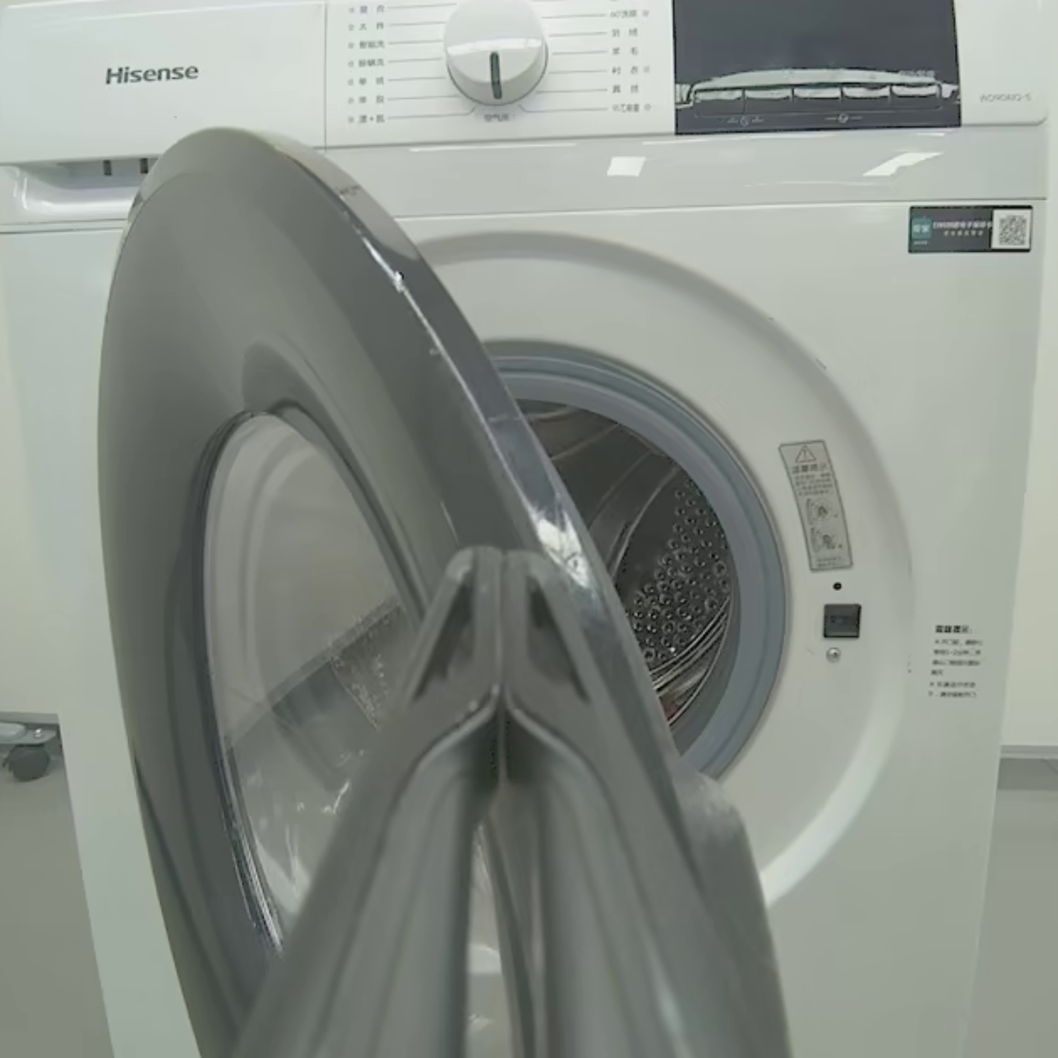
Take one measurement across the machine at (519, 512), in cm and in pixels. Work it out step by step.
True size: about 56.5 cm
Edges: (38, 520), (1020, 504)
Apparent size = sqrt((1020 - 38)^2 + (520 - 504)^2) = 982 px
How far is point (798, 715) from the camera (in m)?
0.494
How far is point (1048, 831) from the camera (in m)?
1.041
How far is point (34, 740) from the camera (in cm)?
123.5
